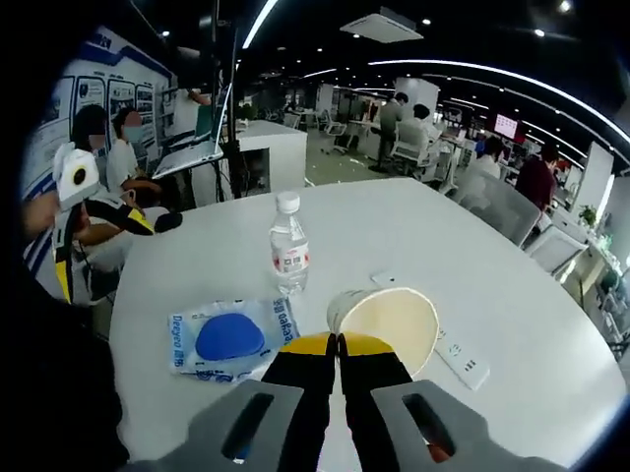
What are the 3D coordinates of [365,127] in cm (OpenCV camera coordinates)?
(65.9, -230.0, 378.9)

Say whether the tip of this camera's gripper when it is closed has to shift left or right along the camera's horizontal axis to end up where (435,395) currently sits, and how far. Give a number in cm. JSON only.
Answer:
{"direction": "right", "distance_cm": 2.2}

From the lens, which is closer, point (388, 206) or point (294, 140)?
point (388, 206)

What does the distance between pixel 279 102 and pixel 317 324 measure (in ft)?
18.790

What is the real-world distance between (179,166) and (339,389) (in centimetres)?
74.2

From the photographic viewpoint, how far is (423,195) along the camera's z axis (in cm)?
81.4

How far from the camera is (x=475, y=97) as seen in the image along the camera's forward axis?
3.237 meters

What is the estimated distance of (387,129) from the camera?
2962 mm

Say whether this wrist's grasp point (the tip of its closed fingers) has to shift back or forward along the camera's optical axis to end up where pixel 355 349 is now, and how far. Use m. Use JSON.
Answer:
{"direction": "back", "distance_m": 0.037}

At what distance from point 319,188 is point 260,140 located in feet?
4.705

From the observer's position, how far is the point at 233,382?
215 millimetres

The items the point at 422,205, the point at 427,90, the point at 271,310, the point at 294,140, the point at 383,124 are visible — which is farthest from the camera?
the point at 427,90

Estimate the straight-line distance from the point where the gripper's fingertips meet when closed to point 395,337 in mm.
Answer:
36

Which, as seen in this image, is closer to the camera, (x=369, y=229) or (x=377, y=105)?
(x=369, y=229)

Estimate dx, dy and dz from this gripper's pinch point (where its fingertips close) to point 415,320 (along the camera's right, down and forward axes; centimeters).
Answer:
(4.9, 0.3, 0.9)

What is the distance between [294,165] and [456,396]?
7.242 ft

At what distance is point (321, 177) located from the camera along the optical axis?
2.853m

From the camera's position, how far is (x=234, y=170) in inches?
32.91

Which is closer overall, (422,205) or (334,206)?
(334,206)

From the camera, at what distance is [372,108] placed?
416.2cm

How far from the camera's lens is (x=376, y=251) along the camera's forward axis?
0.484m

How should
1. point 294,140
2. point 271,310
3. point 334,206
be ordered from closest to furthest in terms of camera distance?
point 271,310 < point 334,206 < point 294,140

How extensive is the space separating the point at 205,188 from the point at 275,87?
425.8 centimetres

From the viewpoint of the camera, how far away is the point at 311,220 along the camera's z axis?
0.562 metres

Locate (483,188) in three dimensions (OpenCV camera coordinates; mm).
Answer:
(740, -254, 812)

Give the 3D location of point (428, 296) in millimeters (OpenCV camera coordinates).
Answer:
(192, 114, 379)

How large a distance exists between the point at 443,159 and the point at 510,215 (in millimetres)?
2809
